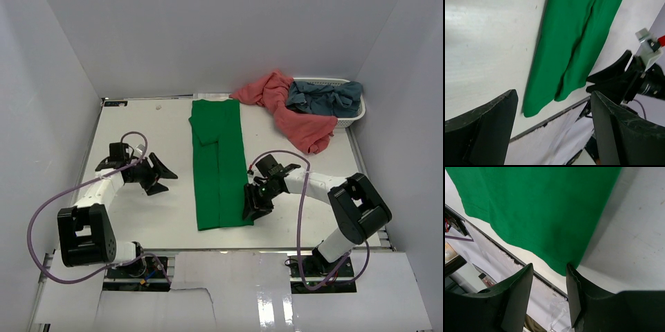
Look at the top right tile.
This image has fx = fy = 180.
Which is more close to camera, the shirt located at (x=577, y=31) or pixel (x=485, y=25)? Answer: Pixel (x=485, y=25).
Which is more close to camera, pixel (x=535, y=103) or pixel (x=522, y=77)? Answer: Pixel (x=522, y=77).
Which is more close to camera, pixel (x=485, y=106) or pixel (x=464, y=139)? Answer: Pixel (x=464, y=139).
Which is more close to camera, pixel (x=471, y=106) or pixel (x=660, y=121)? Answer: Pixel (x=471, y=106).
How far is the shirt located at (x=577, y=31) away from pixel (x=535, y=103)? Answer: They're about 143 millimeters apart.
